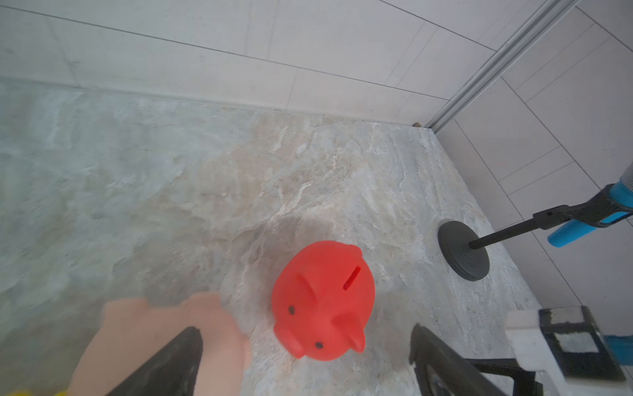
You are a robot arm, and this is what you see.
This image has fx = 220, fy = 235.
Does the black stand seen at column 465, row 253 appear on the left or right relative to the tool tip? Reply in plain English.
Right, as far as I can tell.
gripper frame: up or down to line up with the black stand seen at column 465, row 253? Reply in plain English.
Shift down.
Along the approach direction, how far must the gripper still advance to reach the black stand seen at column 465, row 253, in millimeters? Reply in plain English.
Looks like 272 mm.
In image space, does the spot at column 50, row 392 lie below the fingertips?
Yes.
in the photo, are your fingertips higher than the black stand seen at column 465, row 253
No.
